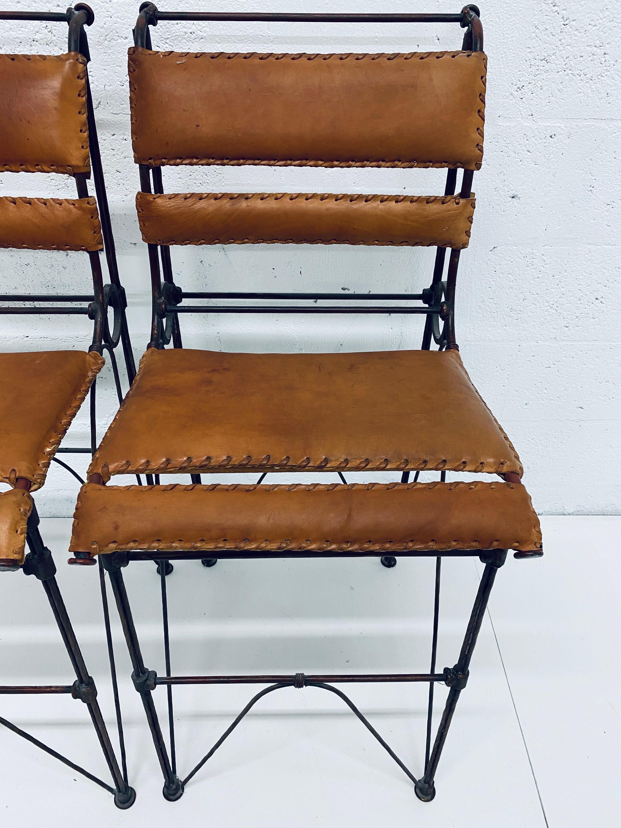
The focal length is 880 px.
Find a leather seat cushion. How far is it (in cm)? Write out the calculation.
Position in the image: (305, 517)
Endpoints: (76, 520), (533, 517)
Size in pixels = √((533 − 76)² + (520 − 517)²) = 457 px
Physical size ≈ 46.0 cm
Distance from the camera = focal length × physical size / size in pixels = 880 × 46.0 / 457 = 88.6 cm
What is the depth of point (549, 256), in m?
1.294
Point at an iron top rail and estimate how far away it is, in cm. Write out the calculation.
Position in the image: (304, 16)
Endpoints: (140, 8), (463, 18)
Size in pixels = √((463 − 140)² + (18 − 8)²) = 323 px
Physical size ≈ 38.4 cm
Distance from the camera = focal length × physical size / size in pixels = 880 × 38.4 / 323 = 104.6 cm
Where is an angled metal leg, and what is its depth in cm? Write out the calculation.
Position in the image: (70, 643)
Endpoints: (33, 508), (128, 806)
Size in pixels = √((128 − 33)² + (806 − 508)²) = 313 px
Physical size ≈ 35.1 cm
Distance from the camera = focal length × physical size / size in pixels = 880 × 35.1 / 313 = 98.7 cm
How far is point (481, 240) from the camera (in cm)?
127.7
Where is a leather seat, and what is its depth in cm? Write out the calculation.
Position in the image: (301, 415)
Endpoints: (113, 421), (494, 418)
Size in pixels = √((494 − 113)² + (421 − 418)²) = 381 px
Physical size ≈ 43.0 cm
Distance from the camera = focal length × physical size / size in pixels = 880 × 43.0 / 381 = 99.3 cm
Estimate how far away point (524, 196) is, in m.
1.238
